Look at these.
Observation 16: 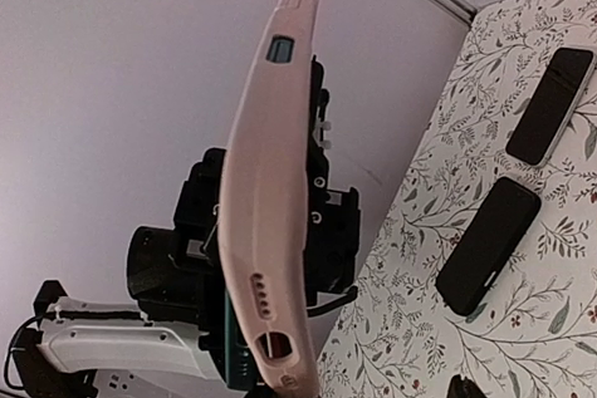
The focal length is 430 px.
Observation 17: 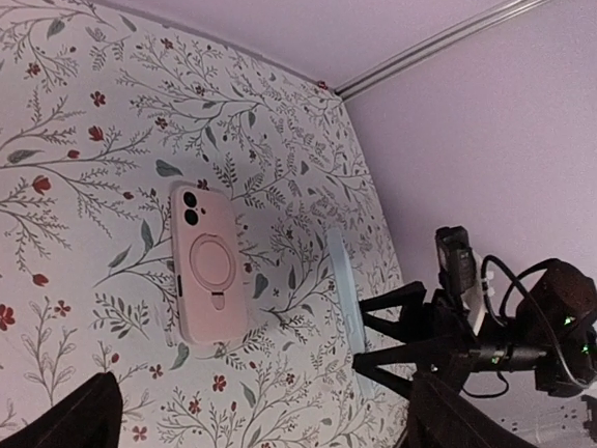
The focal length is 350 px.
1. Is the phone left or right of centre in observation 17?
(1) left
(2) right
1
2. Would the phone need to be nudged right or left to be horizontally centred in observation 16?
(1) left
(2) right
1
